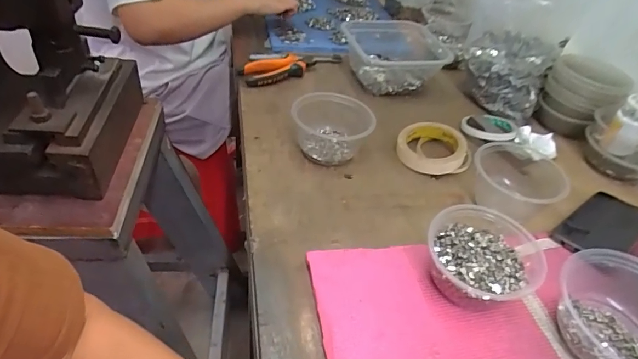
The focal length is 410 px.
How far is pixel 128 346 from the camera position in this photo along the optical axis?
0.31 m

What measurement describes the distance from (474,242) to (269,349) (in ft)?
0.76

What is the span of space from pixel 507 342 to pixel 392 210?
0.650 ft

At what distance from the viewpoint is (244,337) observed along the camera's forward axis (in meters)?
1.03

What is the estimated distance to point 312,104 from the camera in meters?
0.60

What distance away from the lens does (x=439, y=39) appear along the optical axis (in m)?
0.87

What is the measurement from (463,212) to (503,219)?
4.3 centimetres

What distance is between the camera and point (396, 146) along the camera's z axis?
62.5 cm

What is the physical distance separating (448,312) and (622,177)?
0.41 metres

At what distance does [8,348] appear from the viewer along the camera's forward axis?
0.842 feet

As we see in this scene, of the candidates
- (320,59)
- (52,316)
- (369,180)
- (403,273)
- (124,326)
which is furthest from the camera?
(320,59)

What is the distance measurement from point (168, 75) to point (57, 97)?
39.1 cm

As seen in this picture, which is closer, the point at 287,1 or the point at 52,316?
the point at 52,316

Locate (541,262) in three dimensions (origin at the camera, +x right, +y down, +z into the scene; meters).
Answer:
(0.220, 0.082, 0.409)

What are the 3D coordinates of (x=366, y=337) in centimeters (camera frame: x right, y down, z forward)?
(4.5, 14.9, 39.0)

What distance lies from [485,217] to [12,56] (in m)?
0.65

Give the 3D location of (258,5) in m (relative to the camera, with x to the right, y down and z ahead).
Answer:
(-0.122, -0.354, 0.840)

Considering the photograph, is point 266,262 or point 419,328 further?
point 266,262

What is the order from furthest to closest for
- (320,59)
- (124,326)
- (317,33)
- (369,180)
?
(317,33) > (320,59) > (369,180) > (124,326)

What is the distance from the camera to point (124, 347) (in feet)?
1.00

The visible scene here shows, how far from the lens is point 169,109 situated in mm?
919

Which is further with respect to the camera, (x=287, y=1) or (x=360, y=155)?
(x=287, y=1)

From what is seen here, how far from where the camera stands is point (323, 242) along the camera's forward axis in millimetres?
480
